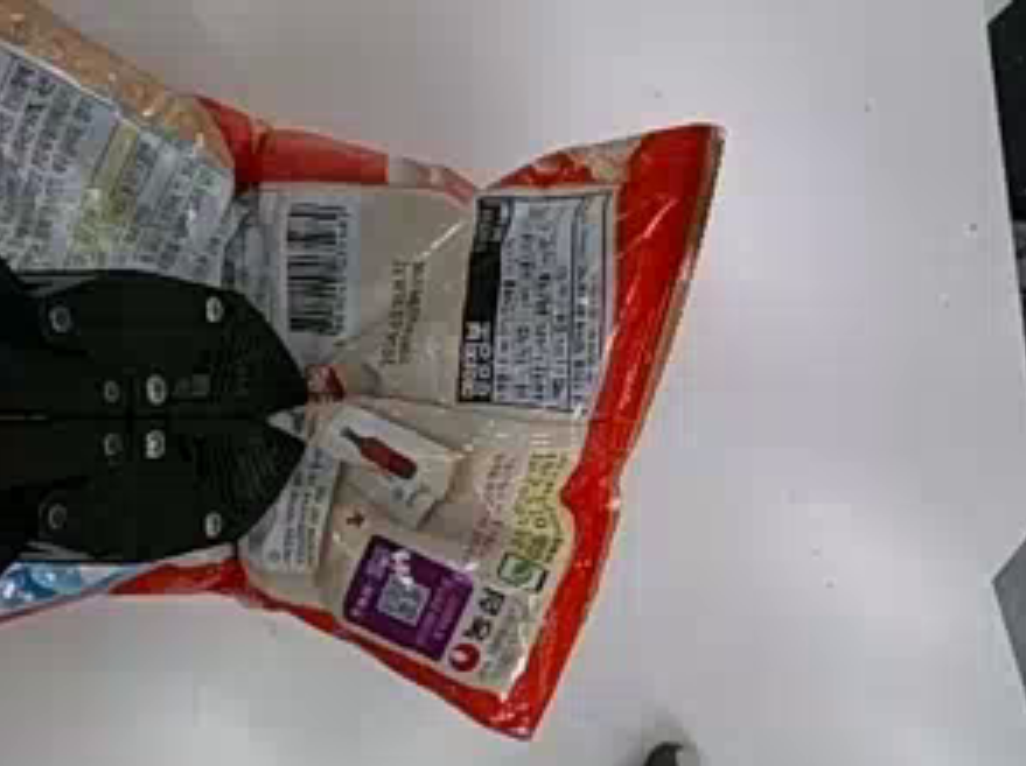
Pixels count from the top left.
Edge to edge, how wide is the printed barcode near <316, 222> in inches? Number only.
0.7
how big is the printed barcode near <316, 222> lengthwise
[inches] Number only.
1.5
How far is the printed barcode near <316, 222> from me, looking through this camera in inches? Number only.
8.7
